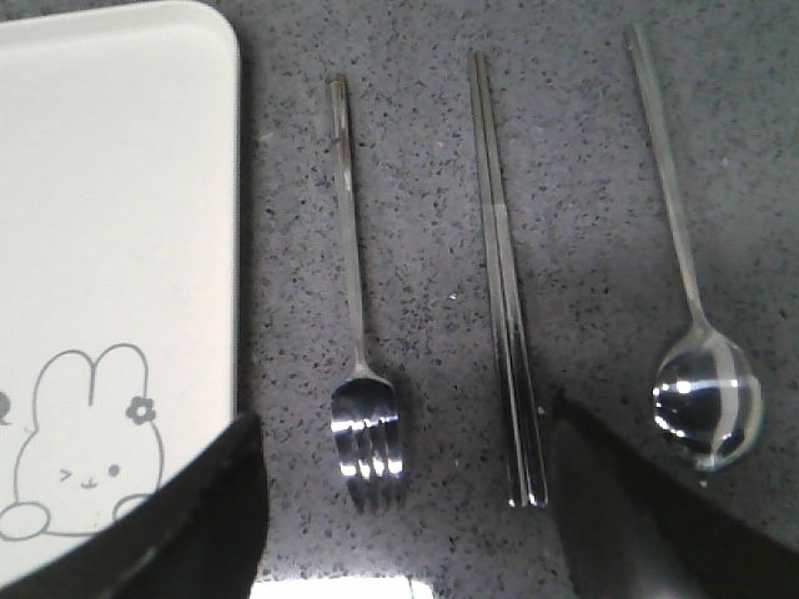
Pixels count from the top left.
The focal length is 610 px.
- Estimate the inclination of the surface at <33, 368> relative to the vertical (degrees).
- around 90°
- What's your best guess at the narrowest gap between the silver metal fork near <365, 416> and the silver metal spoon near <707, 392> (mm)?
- around 92 mm
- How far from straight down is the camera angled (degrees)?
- around 16°
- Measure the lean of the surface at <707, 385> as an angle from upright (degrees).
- around 88°
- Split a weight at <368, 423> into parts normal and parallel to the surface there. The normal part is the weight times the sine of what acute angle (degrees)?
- around 82°
